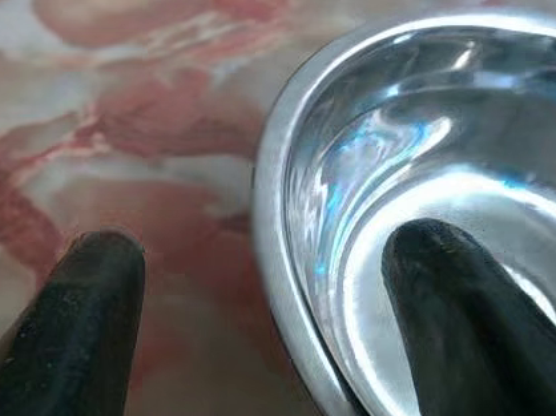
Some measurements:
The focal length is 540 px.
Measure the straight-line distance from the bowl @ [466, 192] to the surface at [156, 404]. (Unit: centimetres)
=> About 11.1 centimetres.
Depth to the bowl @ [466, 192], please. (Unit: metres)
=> About 0.172 metres.
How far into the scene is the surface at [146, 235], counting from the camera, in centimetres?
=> About 15.4 centimetres.
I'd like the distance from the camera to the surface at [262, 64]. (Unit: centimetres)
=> About 20.8 centimetres.
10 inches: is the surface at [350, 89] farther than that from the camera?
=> No.
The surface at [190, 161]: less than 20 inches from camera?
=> Yes.
